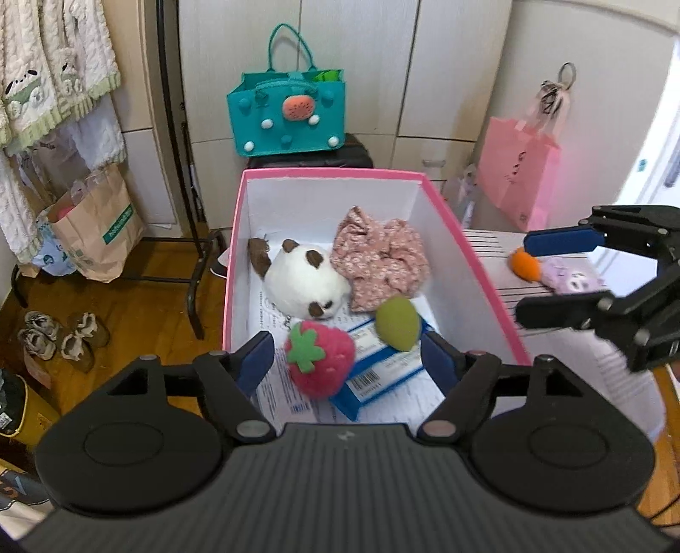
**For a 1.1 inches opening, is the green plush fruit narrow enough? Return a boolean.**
False

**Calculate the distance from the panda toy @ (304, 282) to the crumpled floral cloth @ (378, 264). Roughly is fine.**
3 inches.

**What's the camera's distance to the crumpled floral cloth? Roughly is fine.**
12 inches.

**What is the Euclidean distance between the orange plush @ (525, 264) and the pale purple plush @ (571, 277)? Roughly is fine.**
3 inches.

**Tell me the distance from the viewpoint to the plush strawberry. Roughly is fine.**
9 inches.

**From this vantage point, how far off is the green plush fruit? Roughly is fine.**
11 inches.

